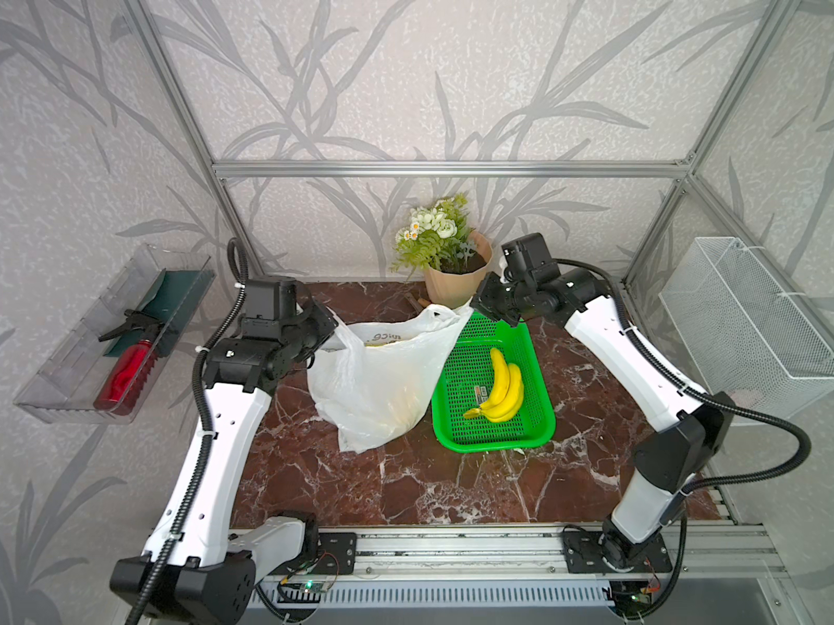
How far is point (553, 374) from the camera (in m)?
1.02
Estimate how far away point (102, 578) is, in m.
0.67
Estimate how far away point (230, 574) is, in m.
0.40
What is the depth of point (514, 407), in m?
0.87
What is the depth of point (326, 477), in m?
0.85
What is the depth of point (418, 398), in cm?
85.7
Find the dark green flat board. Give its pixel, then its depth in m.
(173, 294), 0.778 m
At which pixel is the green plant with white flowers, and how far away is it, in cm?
(438, 235), 92.6 cm
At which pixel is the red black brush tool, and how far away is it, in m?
(124, 382), 0.598 m
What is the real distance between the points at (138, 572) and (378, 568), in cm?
48.8
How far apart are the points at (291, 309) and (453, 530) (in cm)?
56.4
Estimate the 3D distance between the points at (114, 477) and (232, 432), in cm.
48.2
